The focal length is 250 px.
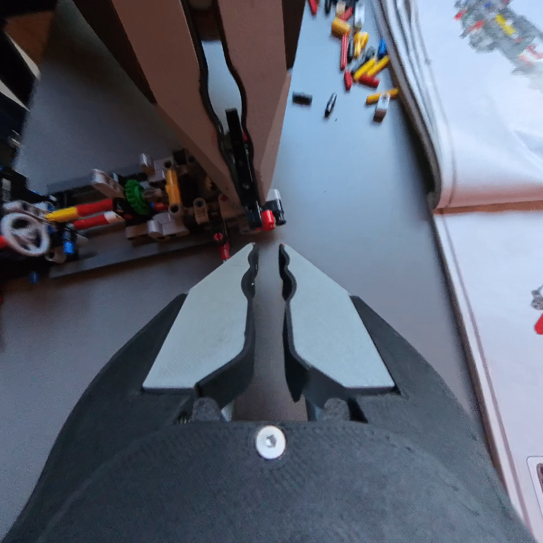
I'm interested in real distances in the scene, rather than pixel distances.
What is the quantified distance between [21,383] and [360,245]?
24.1 centimetres

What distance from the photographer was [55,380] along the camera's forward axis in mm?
161

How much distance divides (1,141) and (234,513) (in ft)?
1.003

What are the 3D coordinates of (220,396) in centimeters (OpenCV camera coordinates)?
(-1.4, 3.4, 6.9)

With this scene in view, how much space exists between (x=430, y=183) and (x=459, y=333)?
0.333 ft

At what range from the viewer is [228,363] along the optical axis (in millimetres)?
69

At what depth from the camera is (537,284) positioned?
150mm

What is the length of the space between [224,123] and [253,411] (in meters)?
0.210

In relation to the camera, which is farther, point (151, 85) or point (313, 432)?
point (151, 85)

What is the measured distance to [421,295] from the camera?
0.515 ft

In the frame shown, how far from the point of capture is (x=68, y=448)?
52 mm

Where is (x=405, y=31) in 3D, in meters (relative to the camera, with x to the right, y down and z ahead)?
(0.102, -0.183, 0.191)

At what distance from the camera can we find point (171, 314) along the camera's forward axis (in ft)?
0.280

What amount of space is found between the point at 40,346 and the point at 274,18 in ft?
0.748

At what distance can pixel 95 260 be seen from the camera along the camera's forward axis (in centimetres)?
17.2

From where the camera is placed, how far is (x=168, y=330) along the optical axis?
79mm

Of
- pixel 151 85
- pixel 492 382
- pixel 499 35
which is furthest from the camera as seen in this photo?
pixel 499 35

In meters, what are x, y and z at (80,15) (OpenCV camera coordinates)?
(-0.189, -0.253, 0.244)

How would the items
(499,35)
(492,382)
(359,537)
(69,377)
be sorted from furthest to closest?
(499,35)
(69,377)
(492,382)
(359,537)

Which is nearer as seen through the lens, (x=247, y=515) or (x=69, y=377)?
(x=247, y=515)

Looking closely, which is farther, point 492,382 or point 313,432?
point 492,382

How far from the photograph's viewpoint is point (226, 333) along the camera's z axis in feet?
0.258

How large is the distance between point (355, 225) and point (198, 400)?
149 mm
